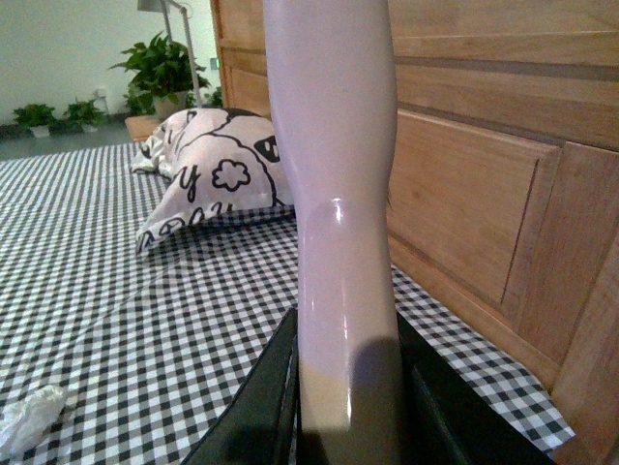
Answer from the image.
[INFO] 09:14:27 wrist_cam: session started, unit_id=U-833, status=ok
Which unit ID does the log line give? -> The log line gives the unit ID U-833.
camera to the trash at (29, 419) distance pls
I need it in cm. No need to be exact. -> About 40 cm.
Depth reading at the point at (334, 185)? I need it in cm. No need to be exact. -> About 9 cm.
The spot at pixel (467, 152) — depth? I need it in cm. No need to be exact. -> About 47 cm.
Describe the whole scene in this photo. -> A black gripper and a long, smooth, pale object are in front of a surface covered with black and white checked cloth. A white pillow with black drawings leans near a wooden panel, and a crumpled whitish item lies at the left. Green potted plants and part of a lamp are in the background.
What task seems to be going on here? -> The gripper seems to be handling a long, pale object above a checked cloth, but the goal isn't clear.
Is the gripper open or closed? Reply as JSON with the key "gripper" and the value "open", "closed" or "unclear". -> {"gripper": "unclear"}
